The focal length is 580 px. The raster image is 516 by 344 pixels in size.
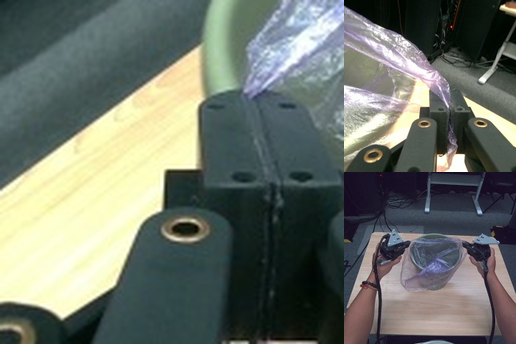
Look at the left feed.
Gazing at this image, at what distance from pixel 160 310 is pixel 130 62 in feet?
5.283

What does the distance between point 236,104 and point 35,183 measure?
1.118ft

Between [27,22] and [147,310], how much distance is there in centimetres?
199.5

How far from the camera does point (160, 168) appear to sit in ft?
1.362

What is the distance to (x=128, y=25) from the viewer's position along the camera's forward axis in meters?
1.773

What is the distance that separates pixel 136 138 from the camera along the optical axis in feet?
1.451

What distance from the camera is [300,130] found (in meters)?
0.100

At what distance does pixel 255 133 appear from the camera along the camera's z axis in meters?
0.099

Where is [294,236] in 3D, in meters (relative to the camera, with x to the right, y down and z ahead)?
(0.018, 0.010, 0.085)

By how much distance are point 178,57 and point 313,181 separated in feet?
5.088

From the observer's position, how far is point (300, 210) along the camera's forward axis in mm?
84

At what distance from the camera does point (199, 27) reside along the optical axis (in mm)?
1671

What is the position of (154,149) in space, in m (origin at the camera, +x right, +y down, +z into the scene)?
(-0.012, -0.017, 0.429)

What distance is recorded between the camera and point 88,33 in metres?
1.795

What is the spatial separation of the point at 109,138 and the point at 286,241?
37.2 centimetres

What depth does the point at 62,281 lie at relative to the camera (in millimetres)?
370

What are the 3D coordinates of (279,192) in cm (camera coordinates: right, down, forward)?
(1.6, 0.3, 8.4)
